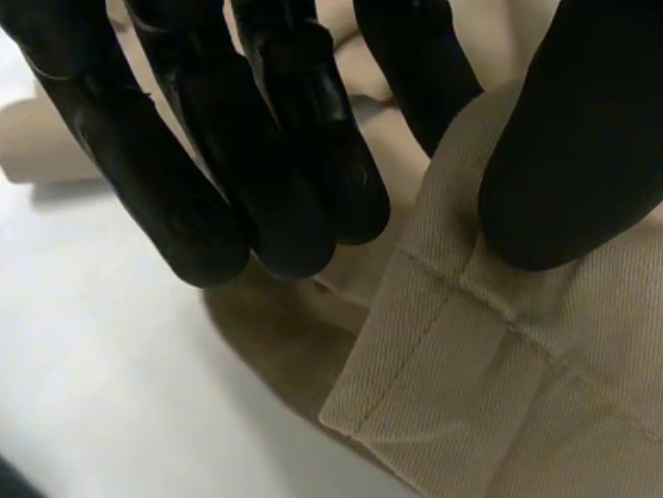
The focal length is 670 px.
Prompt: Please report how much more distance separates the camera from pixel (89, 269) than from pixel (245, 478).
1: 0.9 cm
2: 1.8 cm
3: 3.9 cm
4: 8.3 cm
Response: 4

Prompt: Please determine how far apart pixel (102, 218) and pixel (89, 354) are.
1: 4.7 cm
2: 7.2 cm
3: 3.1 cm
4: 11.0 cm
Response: 2

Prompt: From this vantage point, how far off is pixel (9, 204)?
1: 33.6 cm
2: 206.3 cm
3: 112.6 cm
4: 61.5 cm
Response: 1

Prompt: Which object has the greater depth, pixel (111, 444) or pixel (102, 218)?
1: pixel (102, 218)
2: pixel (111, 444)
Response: 1

